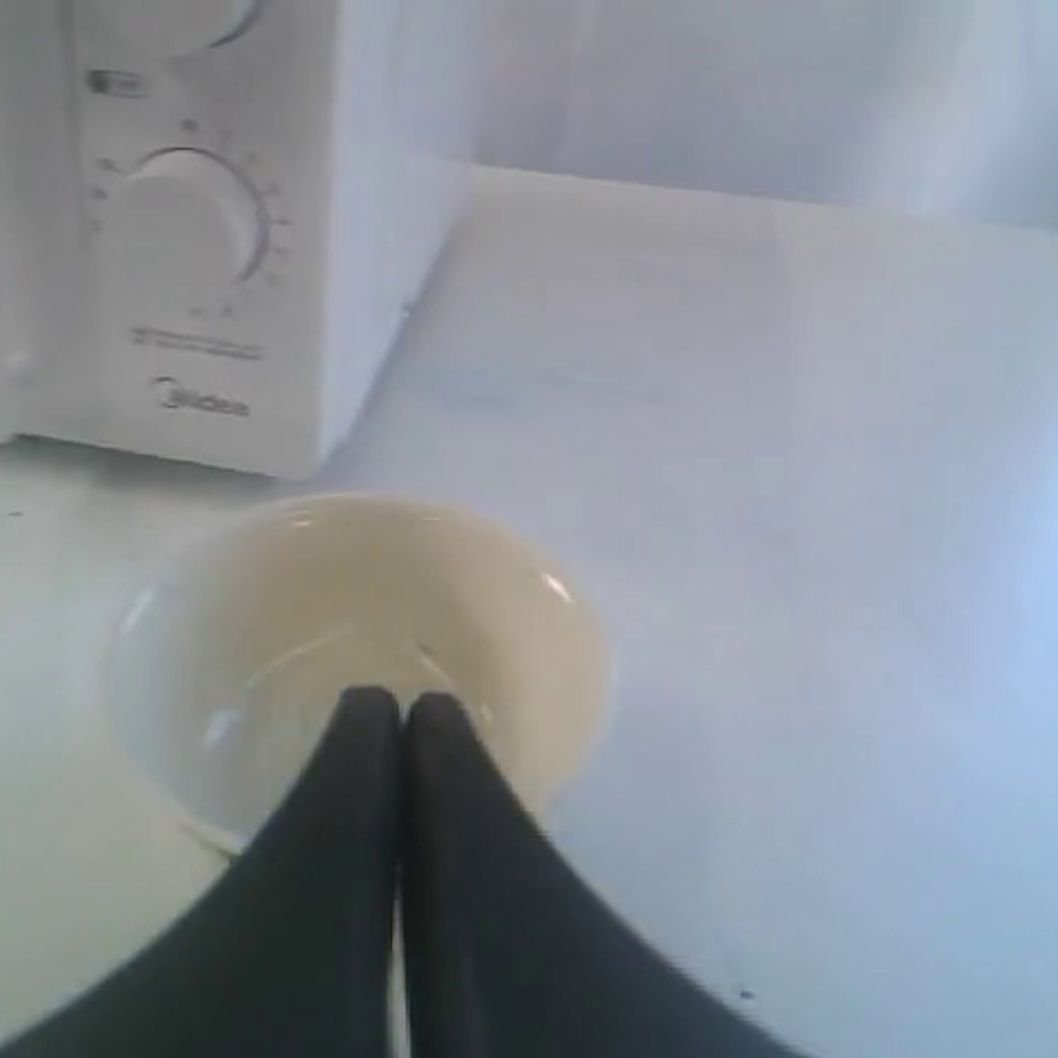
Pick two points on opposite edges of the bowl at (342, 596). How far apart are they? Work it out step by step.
Actual size ≈ 13.1 cm
Edges: (106, 699), (597, 628)
Size in the image = √((597 - 106)² + (699 - 628)²) = 496 px
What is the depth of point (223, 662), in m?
0.32
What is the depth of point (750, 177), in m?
0.74
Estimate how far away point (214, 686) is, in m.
0.32
